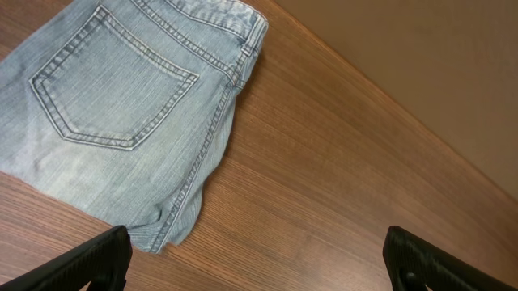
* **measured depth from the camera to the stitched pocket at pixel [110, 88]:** 27.9 cm.
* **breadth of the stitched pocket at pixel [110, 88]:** 12.6 cm.
